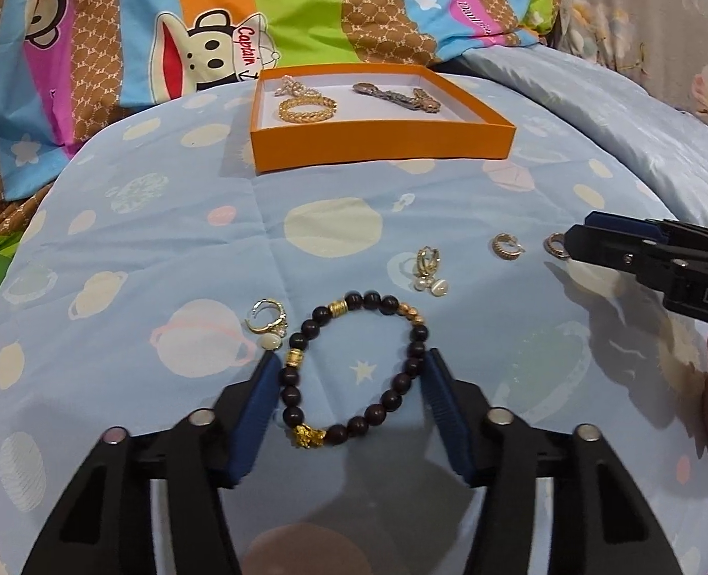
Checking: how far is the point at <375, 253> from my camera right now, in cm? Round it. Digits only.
16
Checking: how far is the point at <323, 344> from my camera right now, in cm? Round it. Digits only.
13
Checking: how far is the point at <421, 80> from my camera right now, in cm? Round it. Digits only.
34
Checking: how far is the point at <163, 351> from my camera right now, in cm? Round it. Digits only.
12
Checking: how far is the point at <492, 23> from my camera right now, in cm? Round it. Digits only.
49
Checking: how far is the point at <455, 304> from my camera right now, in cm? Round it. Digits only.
15
